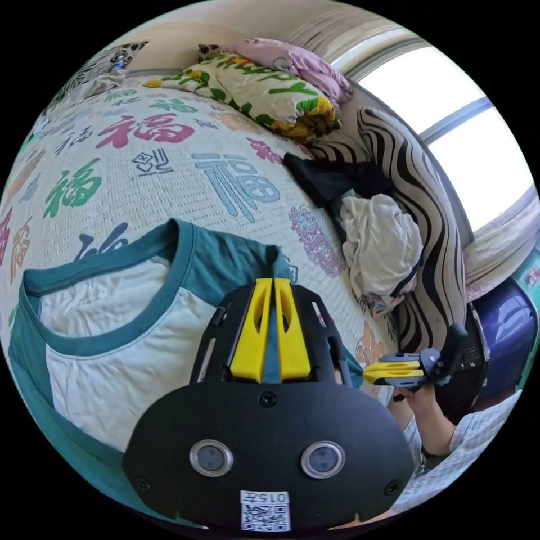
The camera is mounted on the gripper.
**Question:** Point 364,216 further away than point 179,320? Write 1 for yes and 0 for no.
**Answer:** 1

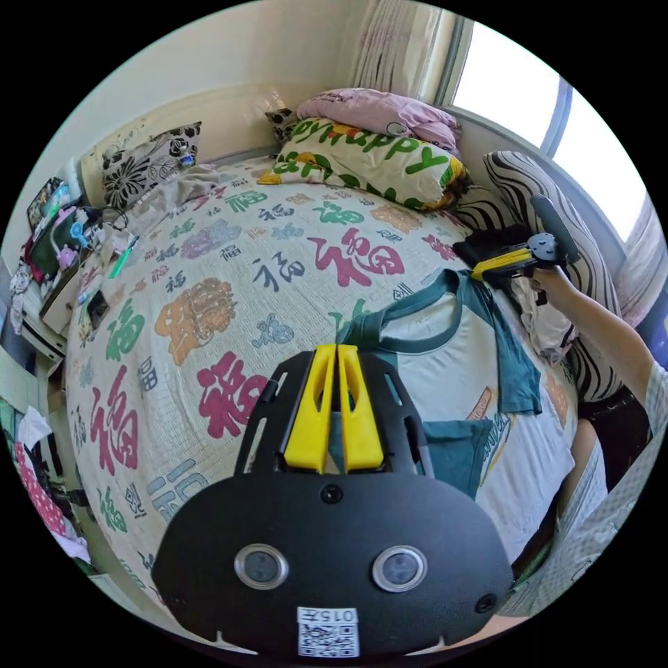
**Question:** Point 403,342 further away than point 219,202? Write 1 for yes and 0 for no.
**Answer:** 0

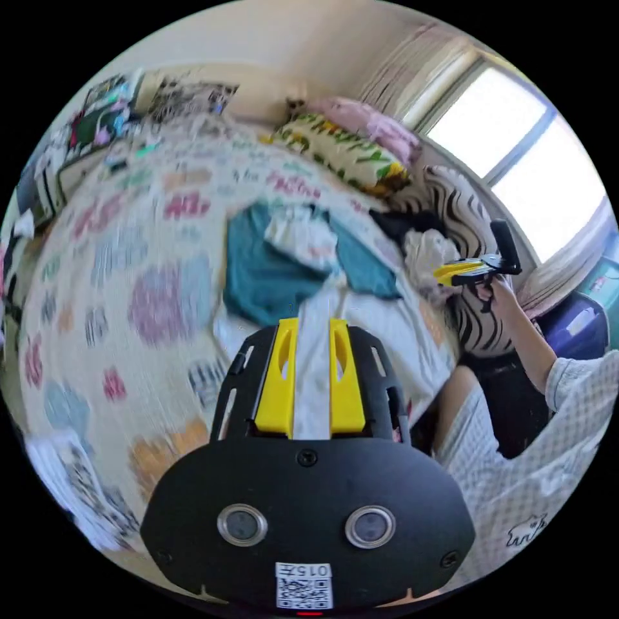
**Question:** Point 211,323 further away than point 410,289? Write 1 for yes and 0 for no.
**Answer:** 0

